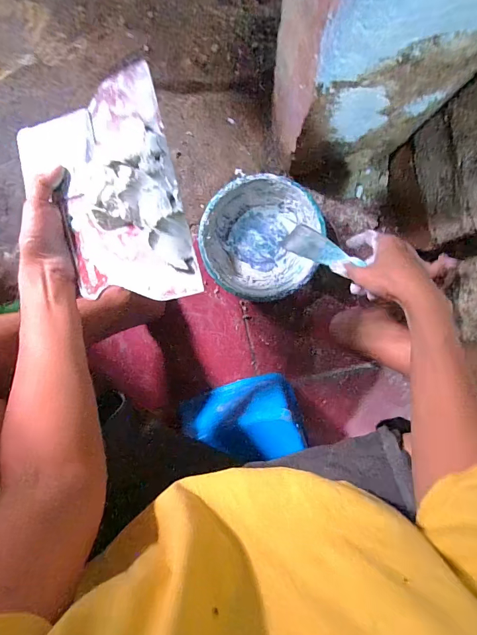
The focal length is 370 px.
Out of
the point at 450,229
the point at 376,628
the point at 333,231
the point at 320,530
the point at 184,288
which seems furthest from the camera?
the point at 333,231

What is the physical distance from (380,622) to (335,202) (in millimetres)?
602

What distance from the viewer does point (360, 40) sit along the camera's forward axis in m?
0.30

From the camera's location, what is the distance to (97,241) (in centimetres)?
39.7

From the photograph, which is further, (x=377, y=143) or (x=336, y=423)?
(x=336, y=423)

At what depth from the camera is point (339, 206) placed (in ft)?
2.20

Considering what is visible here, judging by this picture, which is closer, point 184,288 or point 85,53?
point 184,288

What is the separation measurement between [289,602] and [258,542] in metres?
0.05

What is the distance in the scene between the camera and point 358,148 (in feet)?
1.86

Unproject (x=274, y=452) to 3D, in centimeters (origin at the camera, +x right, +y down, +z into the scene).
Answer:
(5.0, 18.6, 51.5)

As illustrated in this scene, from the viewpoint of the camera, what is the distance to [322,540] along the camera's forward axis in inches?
10.91

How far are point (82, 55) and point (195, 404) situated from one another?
67.3 cm

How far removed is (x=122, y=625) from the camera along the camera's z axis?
20.6 centimetres

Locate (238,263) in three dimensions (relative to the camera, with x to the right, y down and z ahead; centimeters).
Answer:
(0.1, -9.8, 67.7)

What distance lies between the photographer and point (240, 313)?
2.245ft

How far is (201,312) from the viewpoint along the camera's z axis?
693 mm

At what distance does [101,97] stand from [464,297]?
589 mm

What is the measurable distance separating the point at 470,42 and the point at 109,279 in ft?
1.35

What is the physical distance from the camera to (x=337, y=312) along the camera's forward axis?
67.0 centimetres

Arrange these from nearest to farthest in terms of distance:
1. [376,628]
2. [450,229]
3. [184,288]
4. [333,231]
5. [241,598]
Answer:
[376,628] < [241,598] < [184,288] < [450,229] < [333,231]

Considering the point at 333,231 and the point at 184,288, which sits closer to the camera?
the point at 184,288

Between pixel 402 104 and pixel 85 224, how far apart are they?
398 mm

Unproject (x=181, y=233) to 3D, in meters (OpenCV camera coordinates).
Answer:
(-0.054, -0.080, 0.355)
